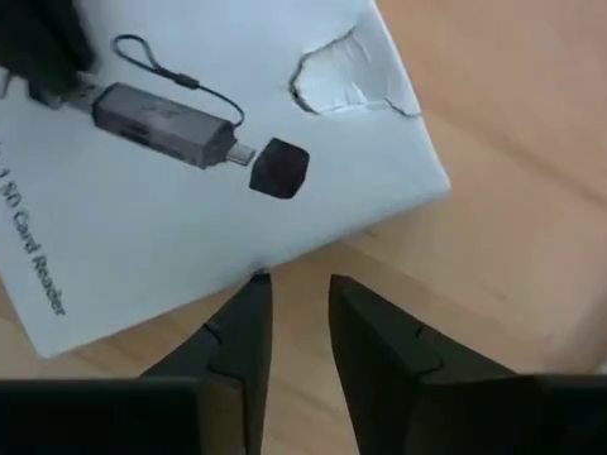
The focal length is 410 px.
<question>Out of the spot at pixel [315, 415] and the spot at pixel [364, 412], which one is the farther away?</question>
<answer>The spot at pixel [315, 415].</answer>
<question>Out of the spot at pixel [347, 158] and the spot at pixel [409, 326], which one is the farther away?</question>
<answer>The spot at pixel [347, 158].</answer>
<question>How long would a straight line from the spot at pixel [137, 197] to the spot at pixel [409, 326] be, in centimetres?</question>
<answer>7.2 centimetres.</answer>
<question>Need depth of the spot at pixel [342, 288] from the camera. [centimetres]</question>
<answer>9.7 centimetres.</answer>
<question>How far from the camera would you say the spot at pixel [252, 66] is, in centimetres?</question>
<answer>10.0 centimetres.</answer>
